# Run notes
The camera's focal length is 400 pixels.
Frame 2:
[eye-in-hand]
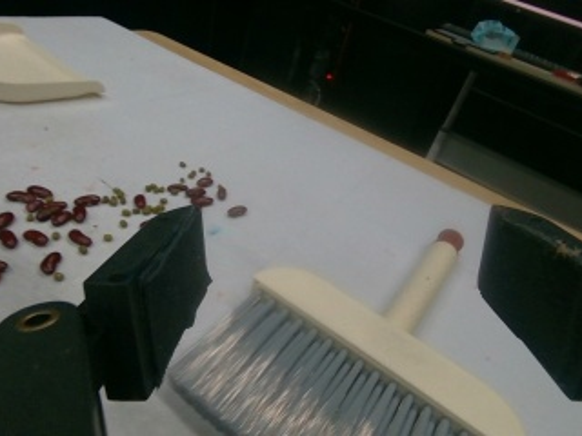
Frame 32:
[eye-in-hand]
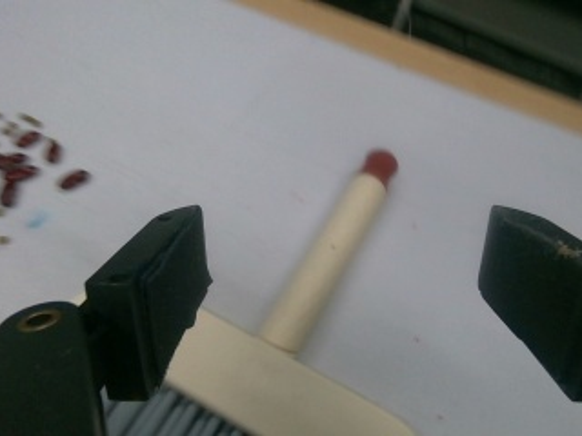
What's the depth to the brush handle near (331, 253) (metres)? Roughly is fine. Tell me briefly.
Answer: The camera is 0.2 m from the brush handle near (331, 253).
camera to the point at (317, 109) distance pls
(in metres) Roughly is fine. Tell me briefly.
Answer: About 0.3 m from the camera.
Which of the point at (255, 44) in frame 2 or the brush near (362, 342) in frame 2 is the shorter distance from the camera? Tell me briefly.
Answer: I'd say the brush near (362, 342) in frame 2.
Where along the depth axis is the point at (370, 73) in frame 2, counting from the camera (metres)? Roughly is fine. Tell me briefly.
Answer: It's 1.8 m away.
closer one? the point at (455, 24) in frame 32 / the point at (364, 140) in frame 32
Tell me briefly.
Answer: Should be the point at (364, 140) in frame 32.
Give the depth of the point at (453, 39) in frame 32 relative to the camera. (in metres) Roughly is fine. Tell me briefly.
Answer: About 1.5 m from the camera.
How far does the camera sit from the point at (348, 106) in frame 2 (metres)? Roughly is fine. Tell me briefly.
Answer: 1.9 m from the camera.
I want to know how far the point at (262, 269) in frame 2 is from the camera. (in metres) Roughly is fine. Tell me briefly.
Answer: Roughly 0.3 m.
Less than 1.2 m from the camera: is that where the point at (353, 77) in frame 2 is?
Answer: No
